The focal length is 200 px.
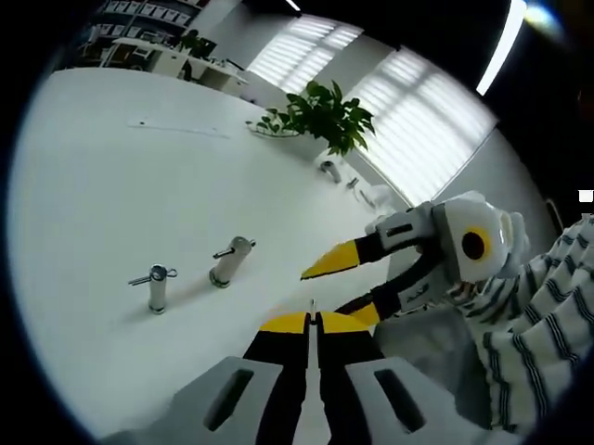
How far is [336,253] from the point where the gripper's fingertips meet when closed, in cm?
5.3

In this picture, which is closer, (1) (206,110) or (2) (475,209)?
(2) (475,209)

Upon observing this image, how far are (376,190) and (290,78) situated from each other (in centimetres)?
262.9

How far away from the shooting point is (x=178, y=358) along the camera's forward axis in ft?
0.36

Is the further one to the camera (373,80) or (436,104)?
(373,80)

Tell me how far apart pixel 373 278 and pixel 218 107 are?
2.642ft

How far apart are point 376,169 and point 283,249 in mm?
2202

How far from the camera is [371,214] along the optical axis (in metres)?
0.94

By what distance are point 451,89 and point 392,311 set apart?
2.95 metres

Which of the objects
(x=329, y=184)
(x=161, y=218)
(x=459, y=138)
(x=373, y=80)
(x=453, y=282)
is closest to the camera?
(x=453, y=282)

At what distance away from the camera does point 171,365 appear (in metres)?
0.10

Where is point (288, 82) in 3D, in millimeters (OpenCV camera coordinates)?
(-359, -2399, 2603)

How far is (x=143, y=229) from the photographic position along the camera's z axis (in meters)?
0.16

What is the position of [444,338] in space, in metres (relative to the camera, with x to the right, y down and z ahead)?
(0.219, 0.183, 0.225)

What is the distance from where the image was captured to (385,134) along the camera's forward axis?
83.64 inches

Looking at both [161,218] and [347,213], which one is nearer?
[161,218]

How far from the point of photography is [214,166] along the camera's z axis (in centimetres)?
33.6

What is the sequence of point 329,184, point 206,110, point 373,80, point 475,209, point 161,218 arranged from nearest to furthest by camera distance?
point 475,209 → point 161,218 → point 206,110 → point 329,184 → point 373,80

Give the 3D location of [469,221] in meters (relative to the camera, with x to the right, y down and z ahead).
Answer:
(0.116, -0.004, 0.108)

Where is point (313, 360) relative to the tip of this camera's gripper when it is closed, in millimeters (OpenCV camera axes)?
(1, 100, 78)

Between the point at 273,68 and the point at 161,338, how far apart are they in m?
3.95

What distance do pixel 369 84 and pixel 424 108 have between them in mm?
791

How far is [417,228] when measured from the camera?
0.15m

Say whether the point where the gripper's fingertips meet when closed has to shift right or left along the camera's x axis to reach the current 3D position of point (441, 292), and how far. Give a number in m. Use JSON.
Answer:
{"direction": "right", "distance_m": 0.117}

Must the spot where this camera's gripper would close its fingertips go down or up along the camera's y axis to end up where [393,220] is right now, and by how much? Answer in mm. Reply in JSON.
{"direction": "up", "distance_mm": 64}

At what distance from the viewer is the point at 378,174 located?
2199 mm

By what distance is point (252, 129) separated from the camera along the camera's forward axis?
0.65 metres
